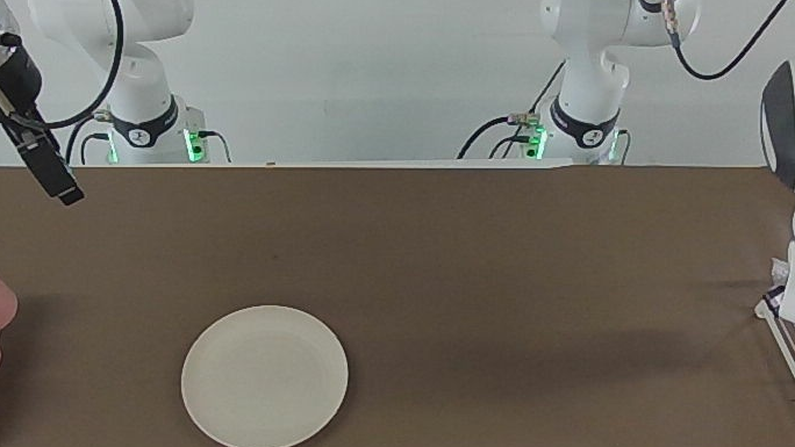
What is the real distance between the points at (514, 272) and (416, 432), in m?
0.319
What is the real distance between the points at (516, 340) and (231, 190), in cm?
53.7
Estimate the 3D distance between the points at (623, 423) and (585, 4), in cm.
64.8
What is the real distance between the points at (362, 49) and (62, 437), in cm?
123.4
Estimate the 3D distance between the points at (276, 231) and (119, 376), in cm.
33.8
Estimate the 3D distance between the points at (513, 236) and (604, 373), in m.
0.277
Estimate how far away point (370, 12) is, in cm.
170.2
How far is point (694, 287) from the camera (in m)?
1.101
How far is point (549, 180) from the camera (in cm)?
123.9
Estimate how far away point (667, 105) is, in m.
1.958
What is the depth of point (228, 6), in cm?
167.0
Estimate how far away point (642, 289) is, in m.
1.100
